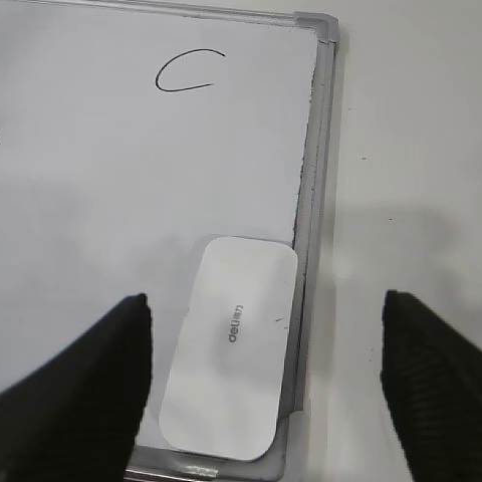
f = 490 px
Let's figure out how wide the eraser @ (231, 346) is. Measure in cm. 6.2 cm
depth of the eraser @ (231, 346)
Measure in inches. 11.1 in
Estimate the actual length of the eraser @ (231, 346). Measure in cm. 13.3 cm
